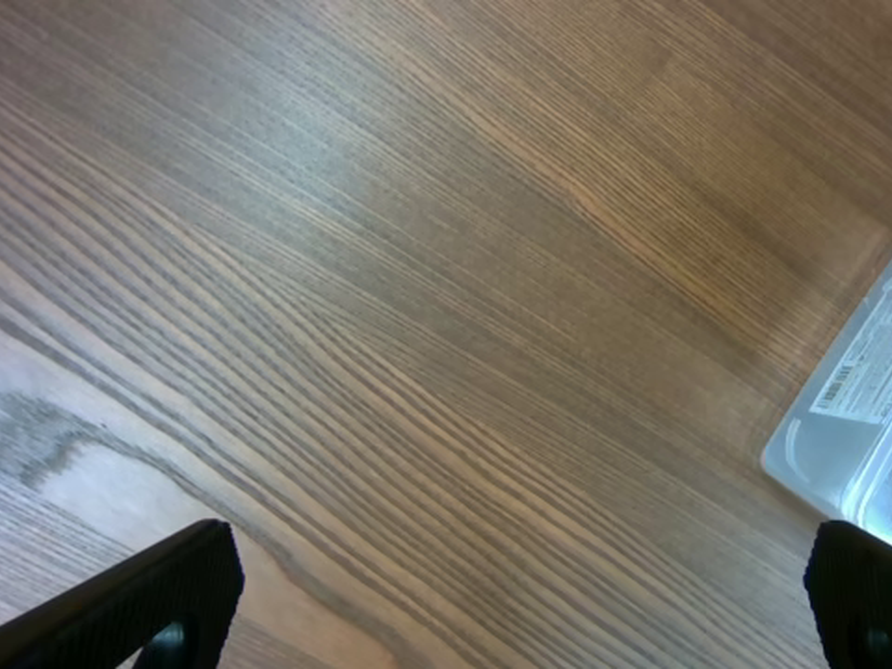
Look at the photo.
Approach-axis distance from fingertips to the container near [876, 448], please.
12.3 cm.
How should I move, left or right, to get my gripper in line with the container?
Right.
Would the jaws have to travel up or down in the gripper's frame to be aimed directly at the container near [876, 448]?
Down.
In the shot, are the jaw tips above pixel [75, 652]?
Yes.
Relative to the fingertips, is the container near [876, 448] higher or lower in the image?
Higher.
